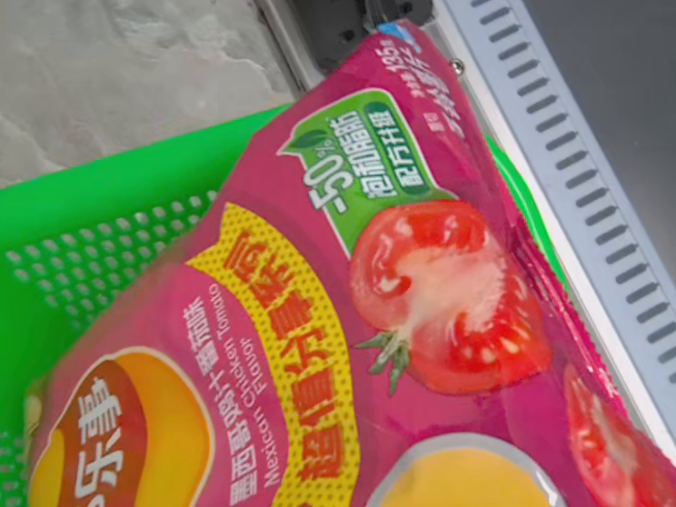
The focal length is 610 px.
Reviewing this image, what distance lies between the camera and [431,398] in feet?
0.40

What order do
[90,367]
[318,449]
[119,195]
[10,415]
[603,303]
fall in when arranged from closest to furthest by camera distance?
[318,449] < [90,367] < [119,195] < [10,415] < [603,303]

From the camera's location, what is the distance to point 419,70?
175 mm

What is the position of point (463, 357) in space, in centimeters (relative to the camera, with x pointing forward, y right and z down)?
(12.3, 2.6, 2.1)

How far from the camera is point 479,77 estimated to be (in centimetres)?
35.1

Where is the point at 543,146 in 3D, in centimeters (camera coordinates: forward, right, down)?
(34.1, 11.4, -5.3)

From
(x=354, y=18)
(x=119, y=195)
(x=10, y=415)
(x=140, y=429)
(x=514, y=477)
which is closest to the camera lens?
(x=514, y=477)

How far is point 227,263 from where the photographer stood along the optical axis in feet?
0.56

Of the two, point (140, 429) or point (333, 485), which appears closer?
point (333, 485)

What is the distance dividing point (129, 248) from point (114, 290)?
0.97 inches

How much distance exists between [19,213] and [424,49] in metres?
0.15

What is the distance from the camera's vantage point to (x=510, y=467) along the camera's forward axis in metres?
0.11

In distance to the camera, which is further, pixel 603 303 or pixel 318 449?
pixel 603 303

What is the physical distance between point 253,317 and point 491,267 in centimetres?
6.1

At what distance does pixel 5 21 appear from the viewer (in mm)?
357

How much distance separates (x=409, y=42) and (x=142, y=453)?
0.13 metres

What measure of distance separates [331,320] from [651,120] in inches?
11.09

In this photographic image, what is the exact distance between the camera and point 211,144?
242 mm

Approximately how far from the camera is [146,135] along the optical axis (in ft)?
1.12

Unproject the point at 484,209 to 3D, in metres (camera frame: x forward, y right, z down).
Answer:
(0.145, 0.035, -0.009)

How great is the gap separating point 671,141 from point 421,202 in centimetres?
26.2

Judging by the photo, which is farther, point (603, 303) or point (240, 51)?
point (240, 51)

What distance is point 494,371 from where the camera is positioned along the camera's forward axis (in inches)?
4.71
